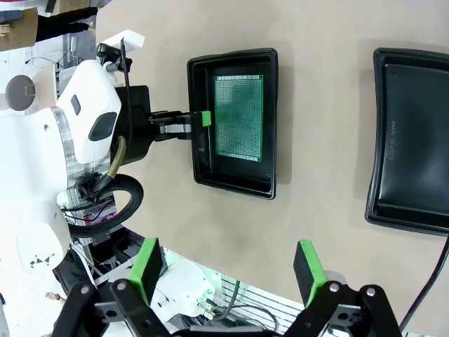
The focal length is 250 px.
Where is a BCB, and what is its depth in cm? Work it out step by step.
Location: (239, 116)
Edges: (238, 75), (238, 158)
Size in pixels = 158 − 75 = 83 px
True size ≈ 12.0 cm
Depth = focal length × true size ÷ size in pixels = 250 × 12.0 ÷ 83 = 36.1 cm
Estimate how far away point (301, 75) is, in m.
0.282
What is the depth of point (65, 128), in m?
0.189
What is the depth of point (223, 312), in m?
0.660
